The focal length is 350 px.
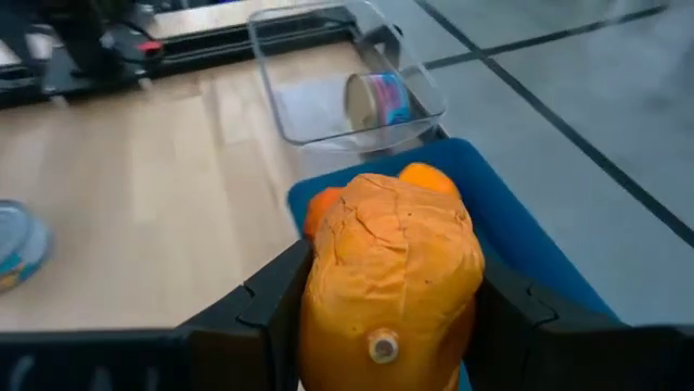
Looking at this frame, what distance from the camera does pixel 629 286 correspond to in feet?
3.916

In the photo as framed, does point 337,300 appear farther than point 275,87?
No

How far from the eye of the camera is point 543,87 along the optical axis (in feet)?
6.080

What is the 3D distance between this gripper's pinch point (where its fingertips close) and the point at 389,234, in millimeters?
30

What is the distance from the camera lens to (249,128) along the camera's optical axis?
0.444m

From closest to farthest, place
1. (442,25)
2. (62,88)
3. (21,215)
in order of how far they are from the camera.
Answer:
(21,215) < (62,88) < (442,25)

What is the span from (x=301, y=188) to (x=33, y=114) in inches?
15.98

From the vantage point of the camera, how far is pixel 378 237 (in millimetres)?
80

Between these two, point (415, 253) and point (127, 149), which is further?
point (127, 149)

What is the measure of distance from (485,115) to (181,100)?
1553mm

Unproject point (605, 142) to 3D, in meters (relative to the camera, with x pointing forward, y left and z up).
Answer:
(1.609, -1.201, 0.231)

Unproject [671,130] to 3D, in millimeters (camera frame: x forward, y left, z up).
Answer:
(1660, -1553, 294)

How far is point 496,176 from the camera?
1.070ft

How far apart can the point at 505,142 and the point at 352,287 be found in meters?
1.716

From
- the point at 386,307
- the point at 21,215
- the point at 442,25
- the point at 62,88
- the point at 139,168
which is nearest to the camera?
the point at 386,307

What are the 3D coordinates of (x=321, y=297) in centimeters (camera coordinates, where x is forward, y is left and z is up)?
(7.5, 0.5, -2.2)

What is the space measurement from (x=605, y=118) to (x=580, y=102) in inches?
5.63

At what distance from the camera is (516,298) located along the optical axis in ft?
0.222

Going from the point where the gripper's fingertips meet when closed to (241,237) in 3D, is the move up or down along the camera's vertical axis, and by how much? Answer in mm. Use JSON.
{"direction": "down", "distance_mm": 25}

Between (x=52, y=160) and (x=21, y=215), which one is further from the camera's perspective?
(x=52, y=160)

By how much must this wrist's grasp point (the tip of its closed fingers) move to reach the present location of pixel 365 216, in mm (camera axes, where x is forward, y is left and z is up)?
(-24, 6, 13)

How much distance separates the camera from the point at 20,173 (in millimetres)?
394

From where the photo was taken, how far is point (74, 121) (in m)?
0.446

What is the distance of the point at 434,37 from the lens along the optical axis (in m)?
2.150

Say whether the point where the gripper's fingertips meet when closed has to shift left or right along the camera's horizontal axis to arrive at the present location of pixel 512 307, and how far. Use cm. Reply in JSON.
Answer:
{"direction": "right", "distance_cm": 2.1}

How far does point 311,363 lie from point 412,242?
1.35 inches

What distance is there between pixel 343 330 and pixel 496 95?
6.495 ft
